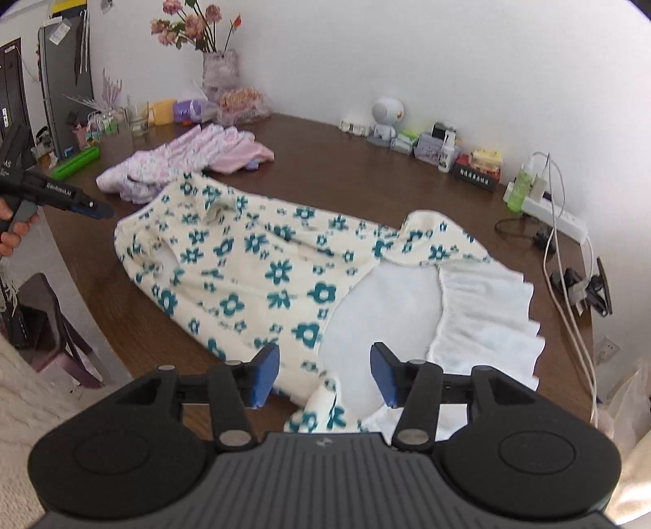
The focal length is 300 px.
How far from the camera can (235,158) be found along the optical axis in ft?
1.767

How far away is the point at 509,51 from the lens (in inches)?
17.75

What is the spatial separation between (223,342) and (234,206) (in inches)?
9.05

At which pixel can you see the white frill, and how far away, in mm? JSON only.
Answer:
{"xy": [488, 322], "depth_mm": 305}

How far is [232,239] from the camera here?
37.1 cm

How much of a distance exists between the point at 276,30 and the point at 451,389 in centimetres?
109.2

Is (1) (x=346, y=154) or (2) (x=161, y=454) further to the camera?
(1) (x=346, y=154)

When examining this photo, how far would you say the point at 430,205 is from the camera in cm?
52.0

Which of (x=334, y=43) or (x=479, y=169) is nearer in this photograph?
(x=479, y=169)

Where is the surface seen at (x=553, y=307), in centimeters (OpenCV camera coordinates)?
(33.6, 4.4, 35.5)

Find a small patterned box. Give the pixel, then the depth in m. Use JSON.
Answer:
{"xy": [431, 149], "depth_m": 0.652}

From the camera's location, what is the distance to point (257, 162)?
57.0 cm

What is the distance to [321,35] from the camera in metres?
0.689

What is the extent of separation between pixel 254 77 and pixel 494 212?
92.5 centimetres

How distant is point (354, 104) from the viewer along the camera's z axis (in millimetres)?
777

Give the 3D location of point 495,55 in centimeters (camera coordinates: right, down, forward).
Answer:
(39.3, -51.3, 47.7)

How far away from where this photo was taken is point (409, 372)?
97 mm

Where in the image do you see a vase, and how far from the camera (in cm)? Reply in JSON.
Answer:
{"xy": [220, 69], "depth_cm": 84.9}

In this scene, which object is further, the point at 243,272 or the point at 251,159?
the point at 251,159

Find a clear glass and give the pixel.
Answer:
(138, 122)

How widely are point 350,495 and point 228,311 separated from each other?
0.273m
